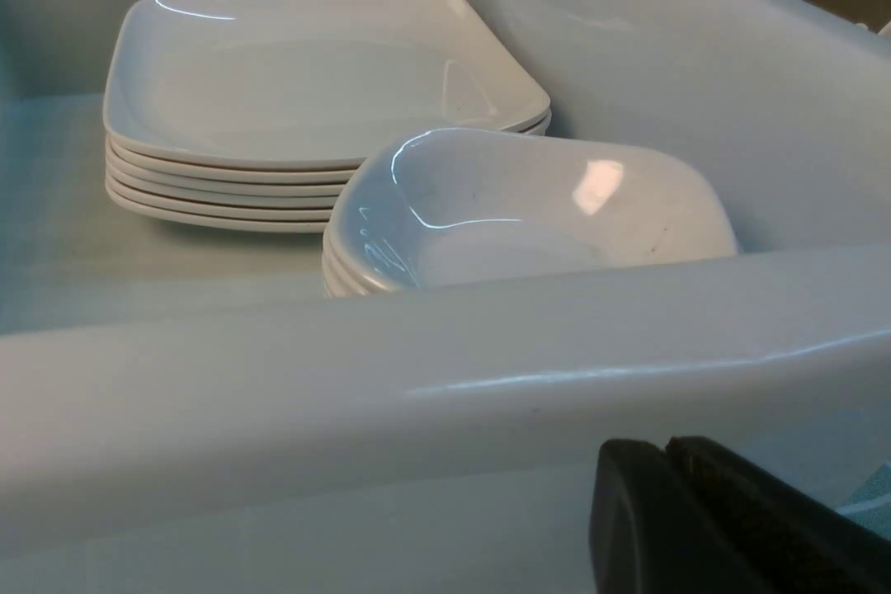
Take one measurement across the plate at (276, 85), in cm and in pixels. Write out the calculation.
Physical size: about 24.4 cm
Opposite edges: (107, 85), (539, 85)
Size in pixels = 539 - 107 = 432 px
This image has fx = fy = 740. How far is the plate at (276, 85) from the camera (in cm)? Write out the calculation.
Distance = focal length * physical size / size in pixels = 740 * 24.4 / 432 = 41.8 cm
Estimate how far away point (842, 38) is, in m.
0.244
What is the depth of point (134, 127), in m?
0.396
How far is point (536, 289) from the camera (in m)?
0.135
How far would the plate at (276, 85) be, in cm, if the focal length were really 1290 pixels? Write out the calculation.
Distance = focal length * physical size / size in pixels = 1290 * 24.4 / 432 = 72.9 cm
